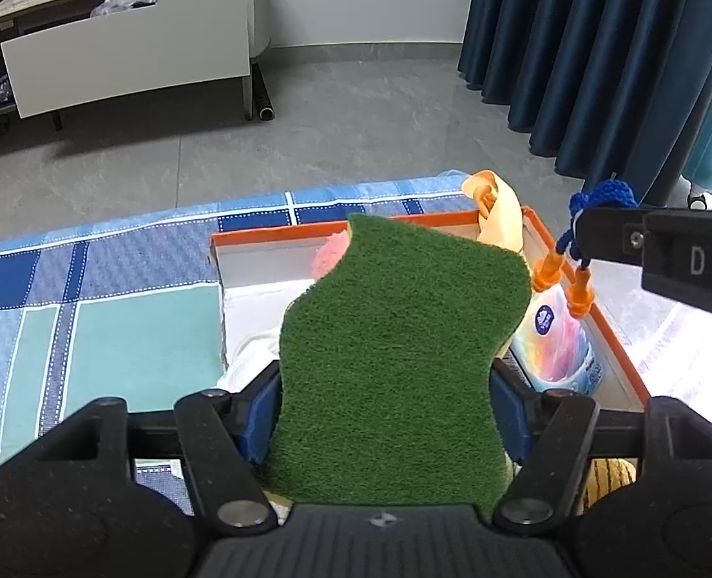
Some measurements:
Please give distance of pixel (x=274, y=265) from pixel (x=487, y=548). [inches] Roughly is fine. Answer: 11 in
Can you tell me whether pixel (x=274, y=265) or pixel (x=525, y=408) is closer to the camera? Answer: Pixel (x=525, y=408)
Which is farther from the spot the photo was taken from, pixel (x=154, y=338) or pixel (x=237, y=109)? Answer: Pixel (x=237, y=109)
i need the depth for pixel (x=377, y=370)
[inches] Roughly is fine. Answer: 5 in
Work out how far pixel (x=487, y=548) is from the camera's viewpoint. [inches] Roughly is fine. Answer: 2 in
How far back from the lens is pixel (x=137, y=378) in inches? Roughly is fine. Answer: 11 in
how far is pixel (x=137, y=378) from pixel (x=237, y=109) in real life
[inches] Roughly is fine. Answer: 45 in
